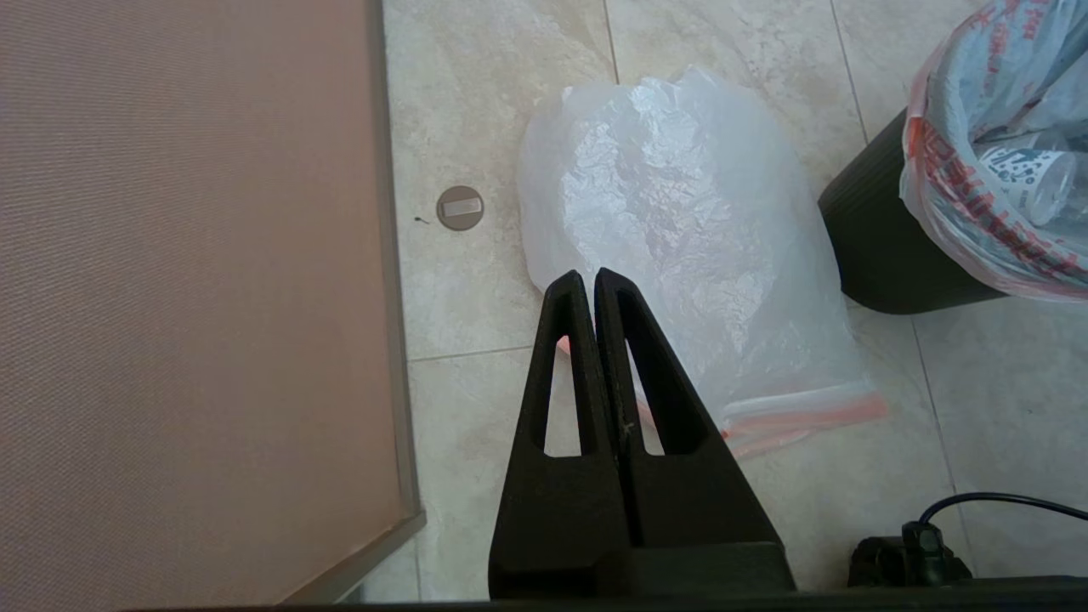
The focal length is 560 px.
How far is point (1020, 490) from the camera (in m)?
0.627
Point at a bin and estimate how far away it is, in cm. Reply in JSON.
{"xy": [875, 247], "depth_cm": 56.8}
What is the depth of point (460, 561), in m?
0.611
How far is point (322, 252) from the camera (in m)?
0.459
